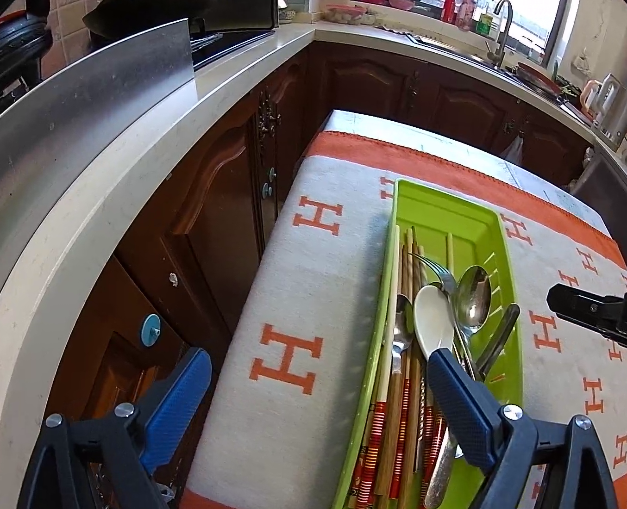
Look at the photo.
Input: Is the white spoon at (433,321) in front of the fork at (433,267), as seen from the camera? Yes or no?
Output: yes
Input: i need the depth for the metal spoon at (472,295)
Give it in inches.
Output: The z-distance from the camera to the metal spoon at (472,295) is 8.3 in.
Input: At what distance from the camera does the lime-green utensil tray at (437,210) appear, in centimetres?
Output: The lime-green utensil tray at (437,210) appears at a camera distance of 27.4 cm.
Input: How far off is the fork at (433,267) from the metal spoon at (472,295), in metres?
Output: The distance separating the metal spoon at (472,295) and the fork at (433,267) is roughly 0.043 m.
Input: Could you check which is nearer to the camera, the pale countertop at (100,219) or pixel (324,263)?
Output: Depth-wise, of the pale countertop at (100,219) and pixel (324,263), the nearer is the pale countertop at (100,219).
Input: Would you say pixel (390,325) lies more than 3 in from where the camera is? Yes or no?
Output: yes
